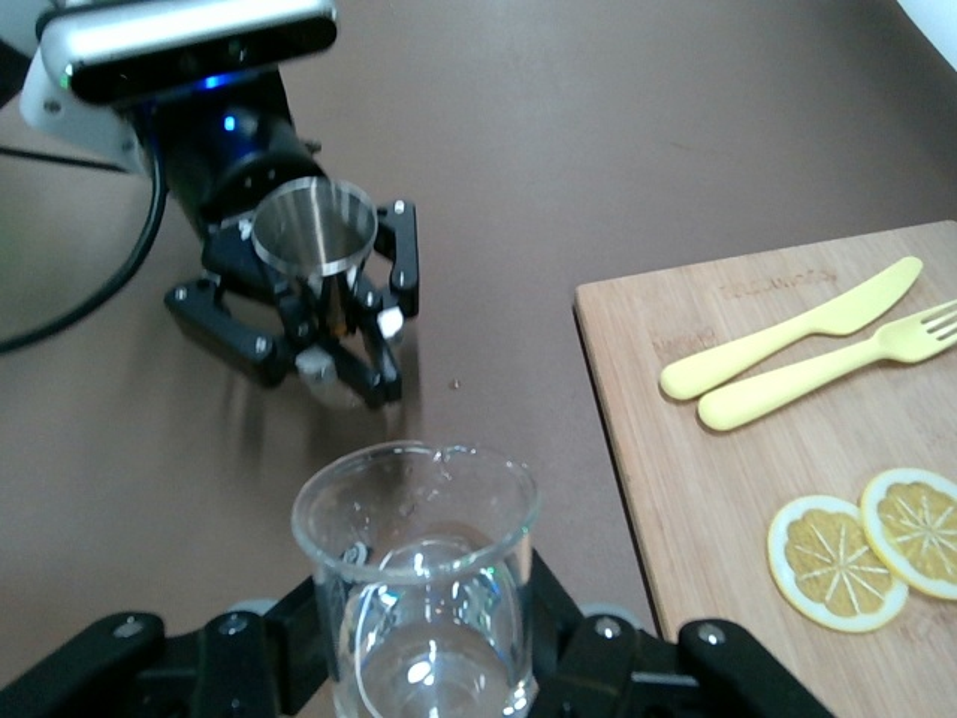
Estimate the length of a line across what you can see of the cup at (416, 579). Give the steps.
True span ~ 4.6 cm
Edges: (314, 579), (530, 579)
Apparent span = 530 - 314 = 216 px
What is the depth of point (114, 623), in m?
0.100
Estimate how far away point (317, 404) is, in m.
0.354
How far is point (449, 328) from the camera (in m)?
0.373
